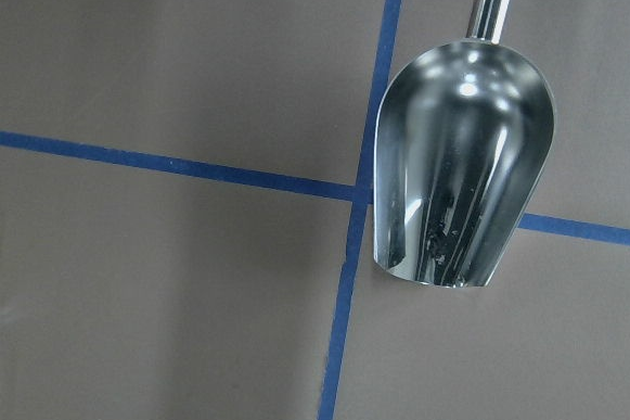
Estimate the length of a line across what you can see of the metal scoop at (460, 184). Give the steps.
Actual size ~ 17.5 cm
Edge pixels: (454, 286), (473, 2)
Size in pixels = sqrt((473 - 454)**2 + (286 - 2)**2) = 285 px
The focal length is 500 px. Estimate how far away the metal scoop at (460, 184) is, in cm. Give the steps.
Depth = focal length * actual size / size in pixels = 500 * 17.5 / 285 = 30.7 cm
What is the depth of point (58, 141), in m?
0.34
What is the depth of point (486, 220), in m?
0.29
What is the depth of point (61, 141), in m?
0.34
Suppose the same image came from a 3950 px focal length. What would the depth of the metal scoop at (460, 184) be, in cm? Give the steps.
Depth = focal length * actual size / size in pixels = 3950 * 17.5 / 285 = 242.5 cm
